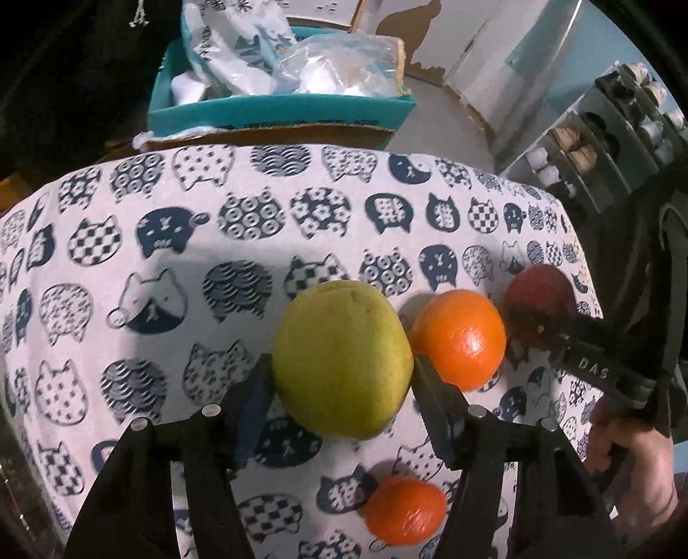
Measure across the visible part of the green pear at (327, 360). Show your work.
Actual size ~ 5.7 cm
Endpoints: (271, 360), (413, 360)
Size in pixels = 413 - 271 = 142 px
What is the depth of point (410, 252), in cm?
18.8
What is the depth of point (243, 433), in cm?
7.0
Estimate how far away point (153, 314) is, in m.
0.117
